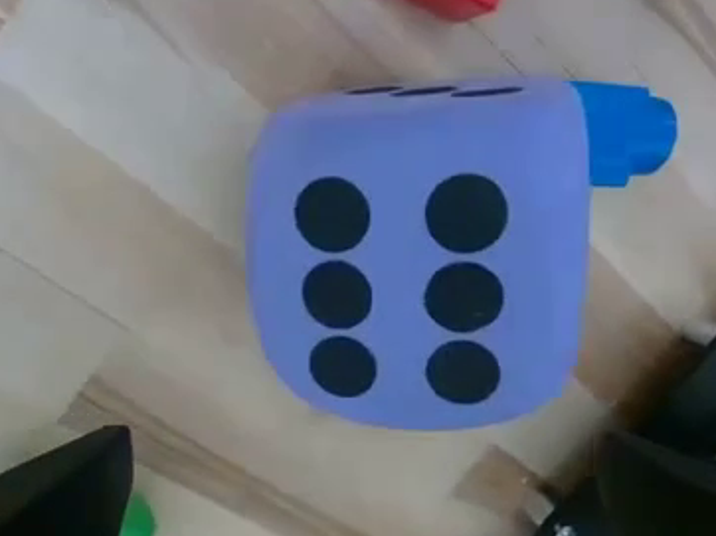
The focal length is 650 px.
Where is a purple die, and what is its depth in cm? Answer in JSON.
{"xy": [418, 254], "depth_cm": 14.2}
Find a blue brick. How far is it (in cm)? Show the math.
Position in the image: (626, 131)
Edge pixels: (620, 85), (639, 175)
Span in the image = sqrt((639 - 620)**2 + (175 - 85)**2) = 92 px
Real span ~ 3.2 cm
Depth = focal length * real span / span in the image = 650 * 3.2 / 92 = 22.6 cm
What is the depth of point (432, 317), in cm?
14.7
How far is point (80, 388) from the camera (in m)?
0.228
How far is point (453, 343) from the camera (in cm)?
14.8
